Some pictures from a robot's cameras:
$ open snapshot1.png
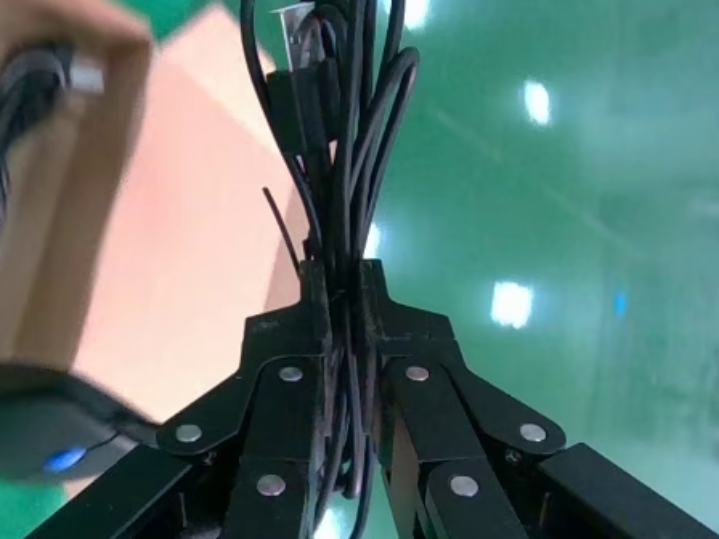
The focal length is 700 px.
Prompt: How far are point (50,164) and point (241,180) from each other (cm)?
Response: 13.5 cm.

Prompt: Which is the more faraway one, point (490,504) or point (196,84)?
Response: Point (196,84).

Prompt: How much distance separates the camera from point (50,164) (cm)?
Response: 40.0 cm.

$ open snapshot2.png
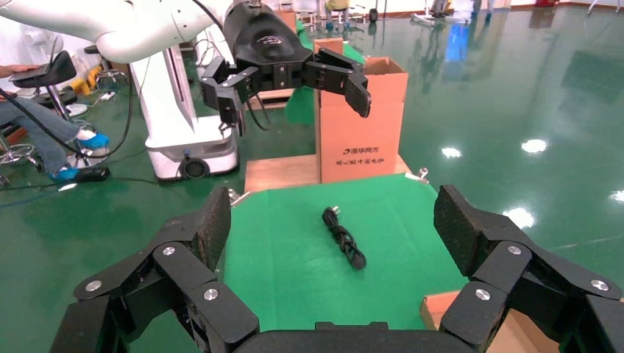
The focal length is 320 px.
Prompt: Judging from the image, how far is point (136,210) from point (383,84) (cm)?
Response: 140.9 cm.

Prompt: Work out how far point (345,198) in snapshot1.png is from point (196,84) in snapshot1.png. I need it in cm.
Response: 34.8 cm.

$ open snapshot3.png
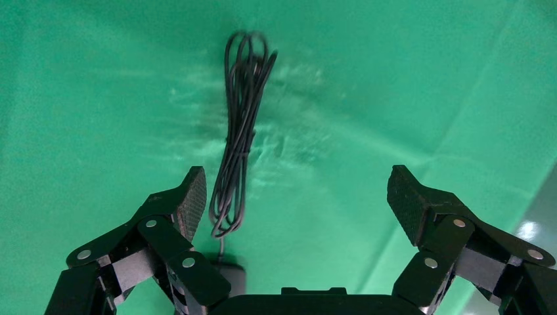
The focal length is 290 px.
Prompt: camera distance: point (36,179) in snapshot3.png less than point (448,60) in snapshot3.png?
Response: Yes.

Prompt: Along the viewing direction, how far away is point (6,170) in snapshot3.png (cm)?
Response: 18.5 cm.

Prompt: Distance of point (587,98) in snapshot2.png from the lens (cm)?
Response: 252.2 cm.

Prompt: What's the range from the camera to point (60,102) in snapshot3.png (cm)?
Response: 18.0 cm.

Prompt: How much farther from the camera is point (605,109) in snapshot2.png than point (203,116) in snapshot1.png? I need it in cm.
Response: 189.4 cm.

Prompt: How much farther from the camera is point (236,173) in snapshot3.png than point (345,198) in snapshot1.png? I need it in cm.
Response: 7.1 cm.

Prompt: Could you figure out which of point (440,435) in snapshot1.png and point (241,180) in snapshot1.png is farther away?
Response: Point (241,180) in snapshot1.png.

